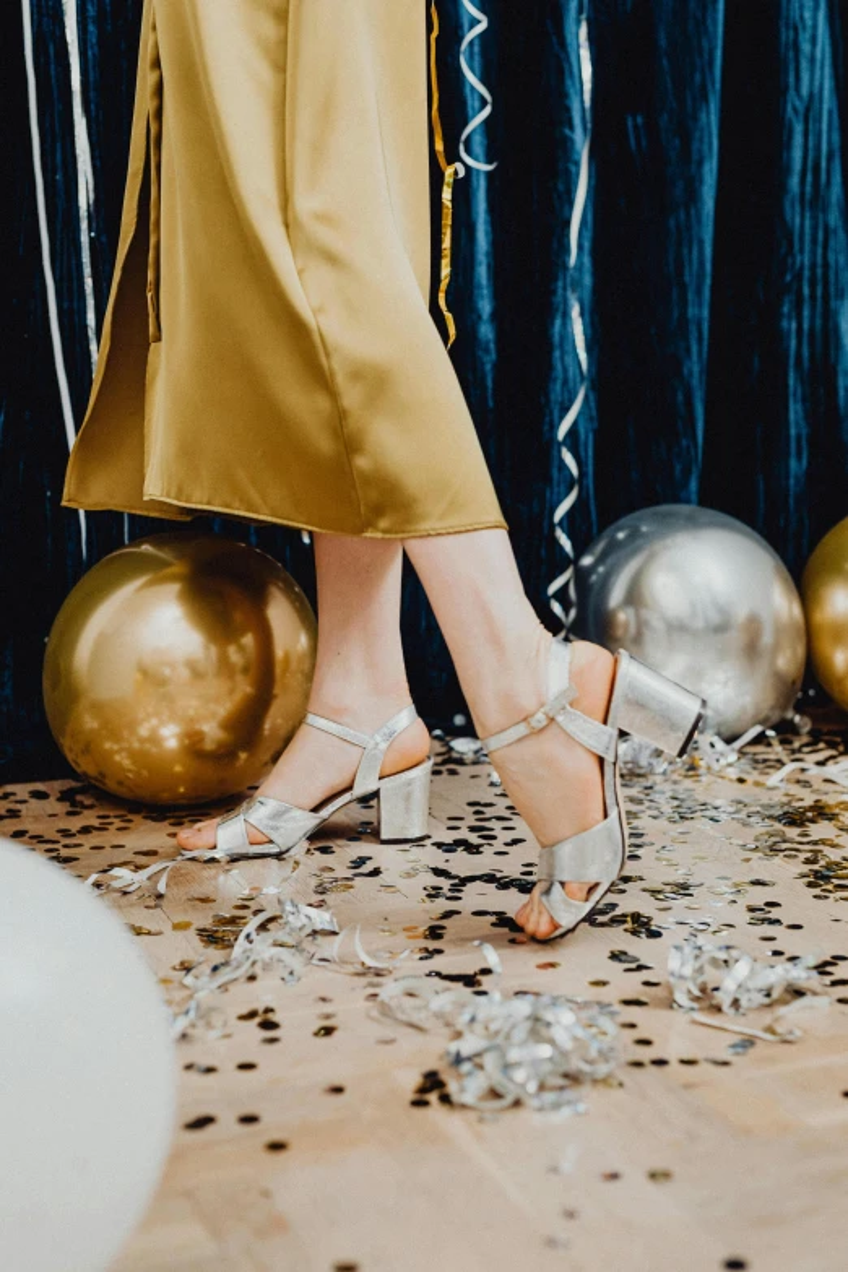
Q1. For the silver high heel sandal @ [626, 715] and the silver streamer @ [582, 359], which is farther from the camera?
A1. The silver streamer.

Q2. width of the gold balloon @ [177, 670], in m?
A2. 0.3 metres.

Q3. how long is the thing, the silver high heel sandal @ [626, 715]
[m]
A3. 0.2 metres.

